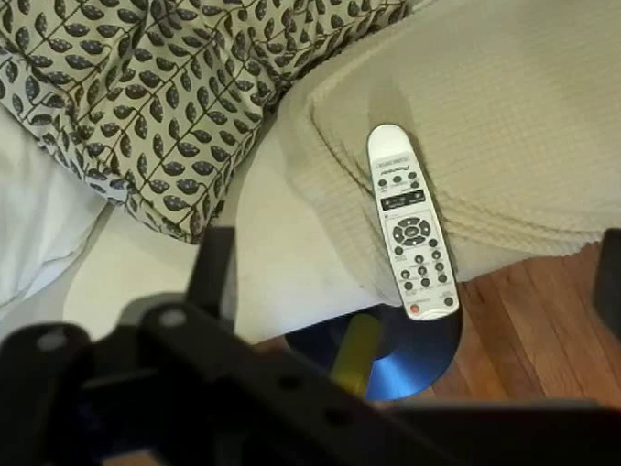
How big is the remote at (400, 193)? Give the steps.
Actual span ~ 16.6 cm
Edges: (381, 124), (435, 317)
Apparent span = sqrt((435 - 381)**2 + (317 - 124)**2) = 200 px
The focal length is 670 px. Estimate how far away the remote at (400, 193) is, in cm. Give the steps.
Depth = focal length * actual span / apparent span = 670 * 16.6 / 200 = 55.6 cm
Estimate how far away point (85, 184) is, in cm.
64.4
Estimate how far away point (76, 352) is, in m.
0.10
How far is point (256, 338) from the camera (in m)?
0.66
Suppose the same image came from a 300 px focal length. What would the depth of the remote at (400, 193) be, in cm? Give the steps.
Depth = focal length * actual span / apparent span = 300 * 16.6 / 200 = 24.9 cm
